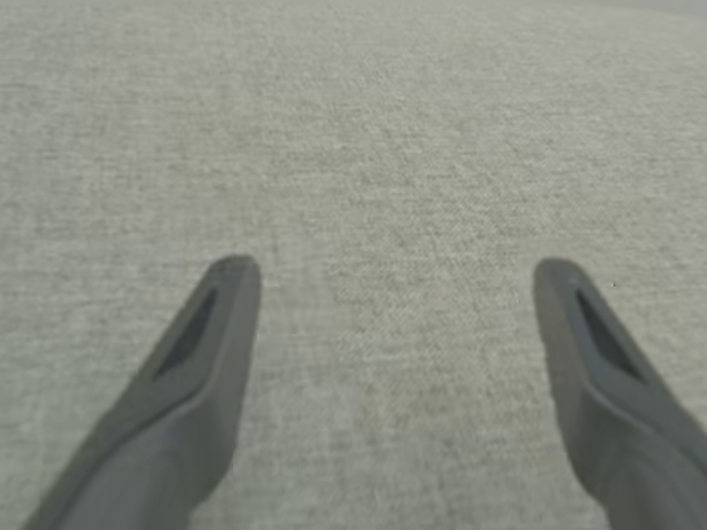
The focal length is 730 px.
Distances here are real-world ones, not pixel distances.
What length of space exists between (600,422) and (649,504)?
1.1cm

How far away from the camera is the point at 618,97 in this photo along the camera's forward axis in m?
0.216

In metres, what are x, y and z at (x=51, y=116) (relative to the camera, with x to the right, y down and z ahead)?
(-0.069, -0.034, 0.171)

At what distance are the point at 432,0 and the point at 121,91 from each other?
0.412ft

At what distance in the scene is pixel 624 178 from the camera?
180 millimetres

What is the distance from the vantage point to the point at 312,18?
233 mm

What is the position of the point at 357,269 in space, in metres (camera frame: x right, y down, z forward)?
(0.001, 0.001, 0.144)

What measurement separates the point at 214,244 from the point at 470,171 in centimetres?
6.6

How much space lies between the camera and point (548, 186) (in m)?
0.174

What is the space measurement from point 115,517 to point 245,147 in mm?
114

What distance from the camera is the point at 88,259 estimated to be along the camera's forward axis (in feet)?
0.452

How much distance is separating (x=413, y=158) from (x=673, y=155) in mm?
77

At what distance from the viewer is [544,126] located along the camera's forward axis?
0.195 m

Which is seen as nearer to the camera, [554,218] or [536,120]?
[554,218]

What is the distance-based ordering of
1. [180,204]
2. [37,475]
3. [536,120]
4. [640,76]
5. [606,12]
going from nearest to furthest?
[37,475], [180,204], [536,120], [640,76], [606,12]

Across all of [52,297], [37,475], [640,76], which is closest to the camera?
[37,475]

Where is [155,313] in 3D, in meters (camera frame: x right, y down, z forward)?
(-0.034, 0.008, 0.130)

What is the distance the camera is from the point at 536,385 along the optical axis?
0.128 m

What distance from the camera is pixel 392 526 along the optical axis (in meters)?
0.107

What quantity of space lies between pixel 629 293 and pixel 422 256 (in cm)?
4.4

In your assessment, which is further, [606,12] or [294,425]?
[606,12]

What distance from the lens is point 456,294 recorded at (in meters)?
0.142
